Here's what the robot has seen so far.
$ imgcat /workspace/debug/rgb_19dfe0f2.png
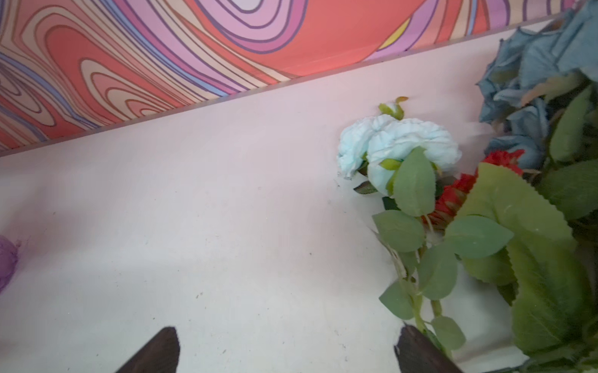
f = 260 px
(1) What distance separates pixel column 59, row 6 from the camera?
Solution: Approx. 35.7 cm
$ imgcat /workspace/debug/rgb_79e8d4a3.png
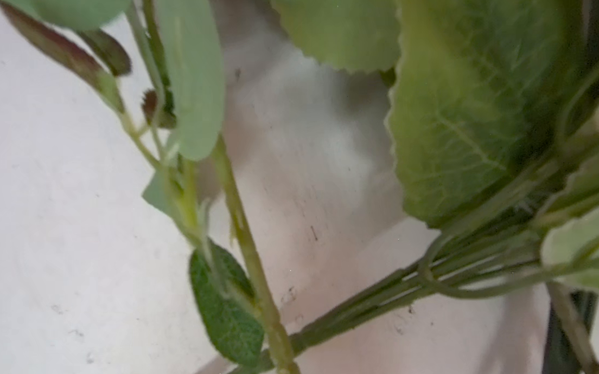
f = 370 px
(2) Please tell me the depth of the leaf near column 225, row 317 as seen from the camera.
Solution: Approx. 8.9 cm
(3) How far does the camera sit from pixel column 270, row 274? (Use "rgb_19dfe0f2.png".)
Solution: Approx. 26.8 cm
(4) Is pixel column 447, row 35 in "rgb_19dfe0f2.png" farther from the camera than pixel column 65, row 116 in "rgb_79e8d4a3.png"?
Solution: Yes
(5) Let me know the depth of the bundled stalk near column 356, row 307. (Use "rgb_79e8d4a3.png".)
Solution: Approx. 11.9 cm
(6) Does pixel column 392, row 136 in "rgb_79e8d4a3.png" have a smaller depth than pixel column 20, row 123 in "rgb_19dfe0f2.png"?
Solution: Yes
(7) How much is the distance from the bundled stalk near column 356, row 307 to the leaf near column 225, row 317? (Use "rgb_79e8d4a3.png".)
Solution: Approx. 4.8 cm
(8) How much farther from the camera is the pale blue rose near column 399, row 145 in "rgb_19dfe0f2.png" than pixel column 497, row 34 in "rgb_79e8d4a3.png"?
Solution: 14.4 cm
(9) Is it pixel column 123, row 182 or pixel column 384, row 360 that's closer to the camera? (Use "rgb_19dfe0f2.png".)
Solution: Pixel column 384, row 360
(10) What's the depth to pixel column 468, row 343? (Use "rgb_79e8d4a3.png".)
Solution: Approx. 11.3 cm
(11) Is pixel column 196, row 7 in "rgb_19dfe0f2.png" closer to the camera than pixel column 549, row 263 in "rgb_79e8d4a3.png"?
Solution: No
